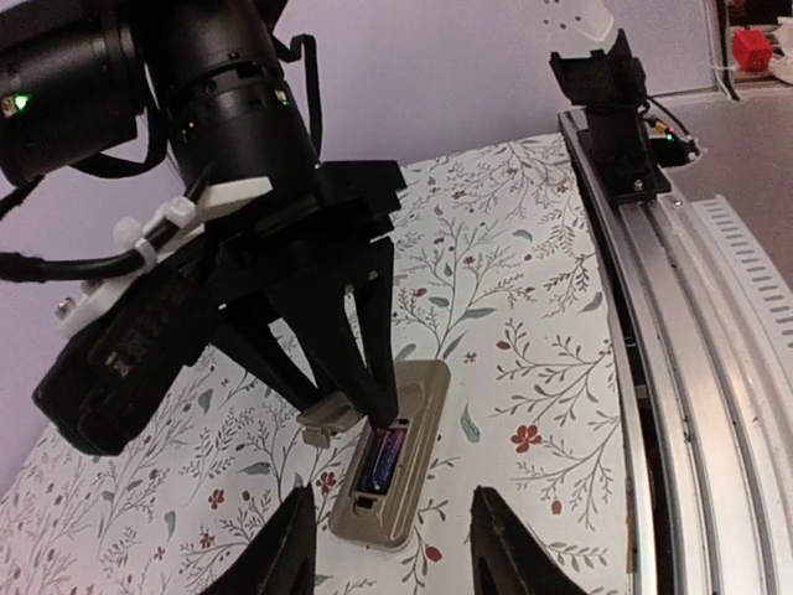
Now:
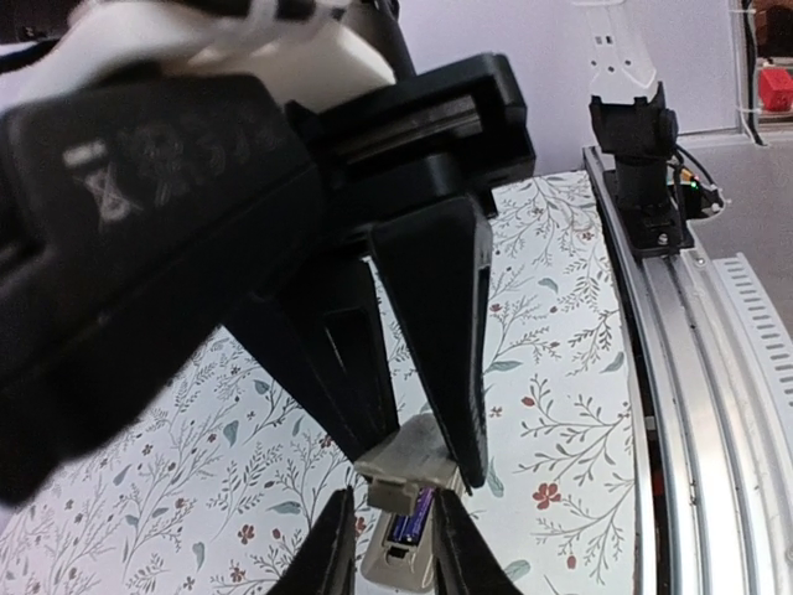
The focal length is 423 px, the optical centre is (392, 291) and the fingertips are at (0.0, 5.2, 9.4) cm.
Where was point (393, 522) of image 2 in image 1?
[360, 472]
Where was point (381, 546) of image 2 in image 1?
[347, 496]
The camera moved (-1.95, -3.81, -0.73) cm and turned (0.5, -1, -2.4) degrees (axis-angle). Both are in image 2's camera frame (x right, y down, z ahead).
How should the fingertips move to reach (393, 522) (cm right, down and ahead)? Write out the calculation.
In image 1: (360, 472)
Lens distortion: too large to triangulate
Depth: about 23.9 cm
Right of the camera: about 0.0 cm
Down from the camera: about 14.5 cm
Offset = (right, down, depth) - fingertips = (0.0, 14.5, 23.9) - (0.0, 5.2, 9.4) = (0.0, 9.3, 14.5) cm
If I closed now, would that point be between the fingertips? no
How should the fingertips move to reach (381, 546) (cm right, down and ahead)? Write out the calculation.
In image 1: (347, 496)
Lens distortion: too large to triangulate
Depth: about 22.6 cm
Right of the camera: about -0.7 cm
Down from the camera: about 15.5 cm
Offset = (right, down, depth) - fingertips = (-0.7, 15.5, 22.6) - (0.0, 5.2, 9.4) = (-0.7, 10.3, 13.2) cm
If I closed now, would that point be between the fingertips? no
